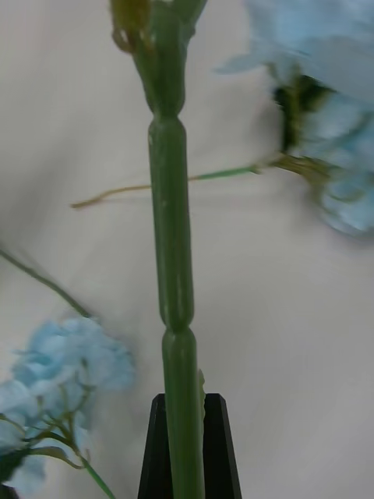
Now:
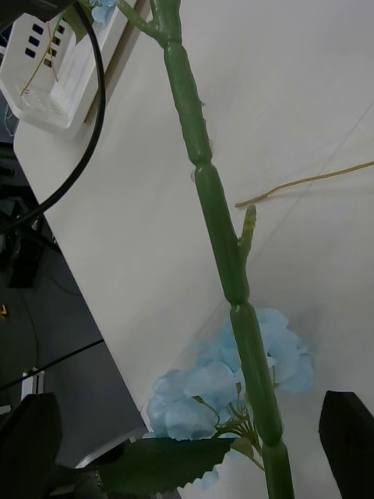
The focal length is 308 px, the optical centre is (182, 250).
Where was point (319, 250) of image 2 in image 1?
[142, 256]
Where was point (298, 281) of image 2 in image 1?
[123, 284]
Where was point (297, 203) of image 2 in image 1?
[125, 209]
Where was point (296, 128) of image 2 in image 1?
[127, 133]
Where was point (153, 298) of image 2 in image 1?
out of view
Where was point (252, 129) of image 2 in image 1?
[90, 128]
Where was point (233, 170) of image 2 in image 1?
[71, 168]
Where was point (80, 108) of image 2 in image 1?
out of view
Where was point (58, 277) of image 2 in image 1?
out of view
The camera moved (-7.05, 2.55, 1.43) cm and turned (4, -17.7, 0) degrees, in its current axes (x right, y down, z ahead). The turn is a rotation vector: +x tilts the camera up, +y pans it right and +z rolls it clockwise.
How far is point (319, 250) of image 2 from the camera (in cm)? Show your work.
Same point in image 1: (142, 256)
Lens distortion: small
With the camera's turn undone = (142, 256) rotated by (-4, 17.7, 0) degrees = (238, 278)
Parallax in x = 238 - 319 = -81 px
Pixels from centre = 238 - 182 = 56 px
Depth = (focal length × move right - pixels from centre × move ahead) / parallax = (308 × (-7.05) - 56 × 1.43) / (-81) = (-2171.4 - 80.08) / (-81) = -2251.48 / (-81) = 27.8 cm
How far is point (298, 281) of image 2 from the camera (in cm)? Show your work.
Same point in image 1: (123, 284)
Lens distortion: small
With the camera's turn undone = (123, 284) rotated by (-4, 17.7, 0) degrees = (219, 306)
Parallax in x = 219 - 298 = -79 px
Pixels from centre = 219 - 182 = 37 px
Depth = (focal length × move right - pixels from centre × move ahead) / parallax = (308 × (-7.05) - 37 × 1.43) / (-79) = (-2171.4 - 52.91) / (-79) = -2224.31 / (-79) = 28.2 cm
